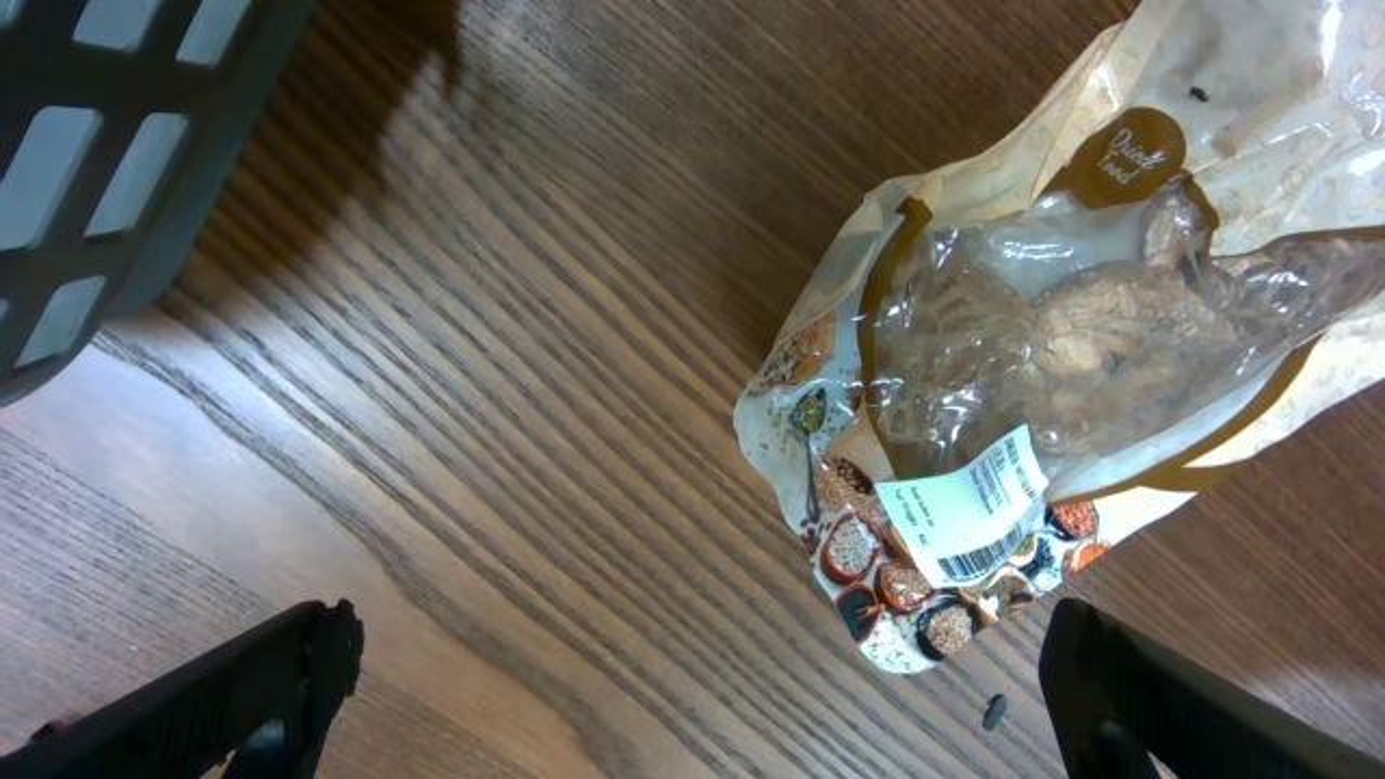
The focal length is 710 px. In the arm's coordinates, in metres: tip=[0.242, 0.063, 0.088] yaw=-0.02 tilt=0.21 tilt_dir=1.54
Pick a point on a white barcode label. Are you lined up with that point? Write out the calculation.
White barcode label: at (964, 511)
Where the gripper would land: (691, 419)
Gap right in the image ~ 0.068 m
Gap up in the image ~ -0.015 m
Image right, in the arm's axes = (cos(yaw), sin(yaw)) = (cos(-0.02), sin(-0.02)) = (1.000, -0.020)
Image up, in the arm's axes = (-sin(yaw), cos(yaw)) = (0.020, 1.000)
Move = gap right * image right + gap up * image up = 0.068 * (1.000, -0.020) + (-0.015) * (0.020, 1.000) = (0.068, -0.016) m
Goal = tip + move = (0.242, 0.063) + (0.068, -0.016) = (0.310, 0.047) m
Distance to move = sqrt(0.068**2 + (-0.016)**2) = 0.070 m
Lined up (within 0.02 m)? 0.070 >= 0.02, so no
